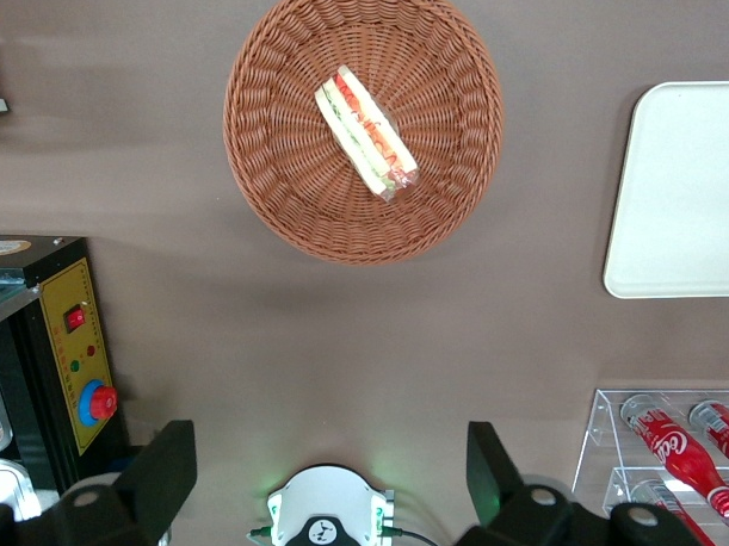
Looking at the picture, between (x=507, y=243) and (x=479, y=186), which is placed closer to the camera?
(x=479, y=186)

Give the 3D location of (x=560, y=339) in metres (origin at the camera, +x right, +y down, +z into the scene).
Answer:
(0.273, 0.092, 0.639)

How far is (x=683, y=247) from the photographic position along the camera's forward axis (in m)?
0.590

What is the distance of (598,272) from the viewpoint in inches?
23.78

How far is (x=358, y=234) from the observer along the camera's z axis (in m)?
0.557

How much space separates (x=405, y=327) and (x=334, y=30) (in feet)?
1.214

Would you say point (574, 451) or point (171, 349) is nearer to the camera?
point (171, 349)

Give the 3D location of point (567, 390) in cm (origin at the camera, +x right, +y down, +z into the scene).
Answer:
(29.8, 17.3, 67.1)

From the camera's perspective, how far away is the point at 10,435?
0.546 m

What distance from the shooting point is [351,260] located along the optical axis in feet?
1.769

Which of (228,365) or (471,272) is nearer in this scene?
(471,272)

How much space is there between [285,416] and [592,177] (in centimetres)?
53.0

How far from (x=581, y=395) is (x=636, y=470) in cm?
13.5

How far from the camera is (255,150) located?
51.9 centimetres

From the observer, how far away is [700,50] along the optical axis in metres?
0.509

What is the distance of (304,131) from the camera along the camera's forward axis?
1.732 feet

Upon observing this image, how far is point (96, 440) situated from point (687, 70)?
85.2cm
